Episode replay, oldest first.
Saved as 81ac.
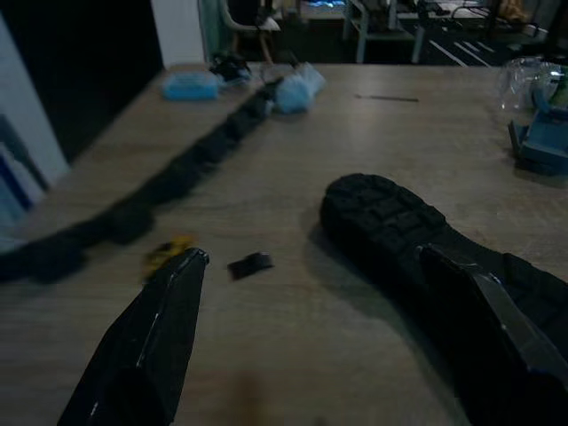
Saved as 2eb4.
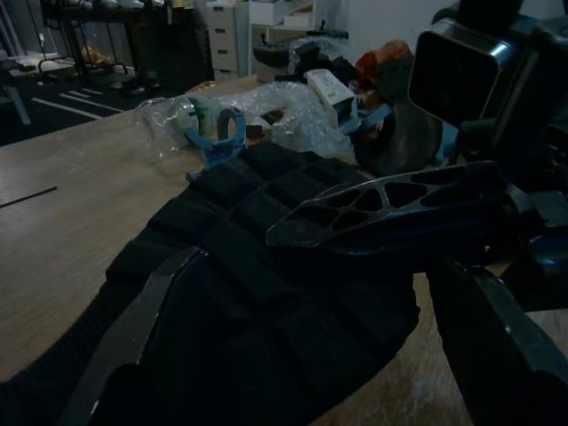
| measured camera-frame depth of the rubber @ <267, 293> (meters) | 0.12 |
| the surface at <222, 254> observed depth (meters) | 0.13 |
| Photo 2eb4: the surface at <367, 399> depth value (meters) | 0.19 |
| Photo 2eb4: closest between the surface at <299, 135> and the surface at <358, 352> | surface at <358, 352> |
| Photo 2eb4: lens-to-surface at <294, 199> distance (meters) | 0.15 |
